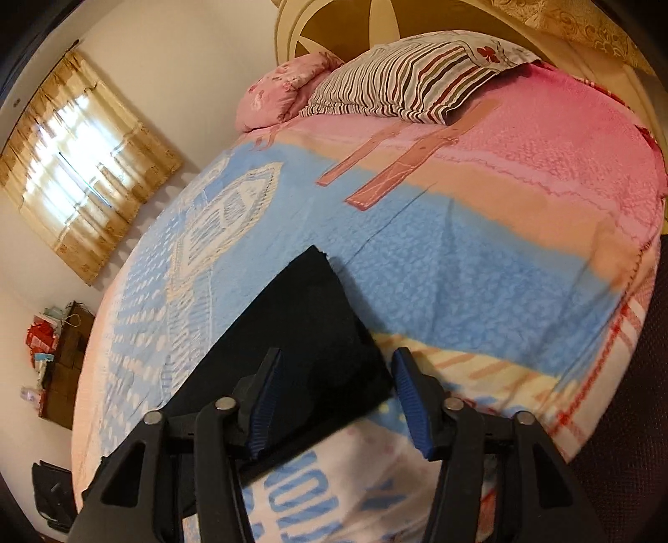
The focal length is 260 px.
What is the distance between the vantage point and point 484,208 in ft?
0.466

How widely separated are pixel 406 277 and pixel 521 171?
12.7 cm

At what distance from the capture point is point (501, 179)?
14.7 centimetres

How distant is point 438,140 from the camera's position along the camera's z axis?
9.32 inches

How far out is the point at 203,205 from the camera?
2.130 ft

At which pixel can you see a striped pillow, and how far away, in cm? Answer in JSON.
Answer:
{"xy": [401, 79], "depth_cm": 30.7}

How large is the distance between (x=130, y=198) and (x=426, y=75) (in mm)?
2333

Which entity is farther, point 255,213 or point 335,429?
point 255,213

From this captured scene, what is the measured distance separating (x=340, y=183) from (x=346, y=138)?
180 mm

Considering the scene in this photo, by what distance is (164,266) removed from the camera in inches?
21.60

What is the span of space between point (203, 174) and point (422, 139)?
1.186 m

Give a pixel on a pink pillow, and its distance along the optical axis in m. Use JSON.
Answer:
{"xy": [284, 92], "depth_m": 0.733}

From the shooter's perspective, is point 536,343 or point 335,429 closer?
point 536,343

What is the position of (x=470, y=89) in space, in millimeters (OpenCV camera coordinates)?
(205, -303, 262)

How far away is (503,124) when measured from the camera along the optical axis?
19.7 centimetres

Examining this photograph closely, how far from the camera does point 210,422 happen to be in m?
0.063

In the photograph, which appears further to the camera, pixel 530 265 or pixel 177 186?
pixel 177 186

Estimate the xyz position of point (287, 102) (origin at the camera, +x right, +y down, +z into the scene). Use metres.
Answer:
(-0.179, -0.673, 0.746)

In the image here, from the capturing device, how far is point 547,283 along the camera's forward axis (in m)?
0.093
